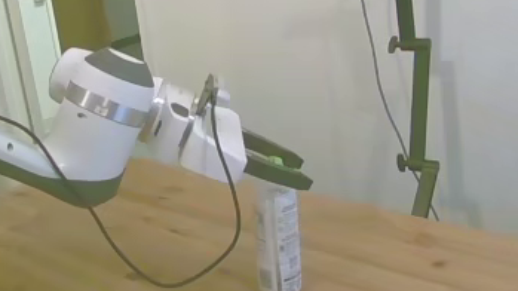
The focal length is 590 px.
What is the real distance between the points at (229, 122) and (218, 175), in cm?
13.1
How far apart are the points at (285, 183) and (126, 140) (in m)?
0.221
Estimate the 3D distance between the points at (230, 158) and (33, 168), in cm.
22.1
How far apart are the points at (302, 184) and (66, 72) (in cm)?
32.7
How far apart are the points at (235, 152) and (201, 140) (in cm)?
4.6
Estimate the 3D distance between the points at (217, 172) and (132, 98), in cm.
13.4
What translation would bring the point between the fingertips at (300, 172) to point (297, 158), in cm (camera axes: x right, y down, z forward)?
0.1, -1.6, 2.6
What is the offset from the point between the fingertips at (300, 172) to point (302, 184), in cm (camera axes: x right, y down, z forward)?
-0.5, 1.0, -3.5
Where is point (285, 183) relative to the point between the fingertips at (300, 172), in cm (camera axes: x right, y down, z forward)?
-2.7, 0.7, -3.9
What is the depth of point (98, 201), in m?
0.654
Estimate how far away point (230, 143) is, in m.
0.718
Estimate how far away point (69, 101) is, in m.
0.653
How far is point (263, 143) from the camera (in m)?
0.806
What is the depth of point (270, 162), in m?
0.735
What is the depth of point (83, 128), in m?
0.637
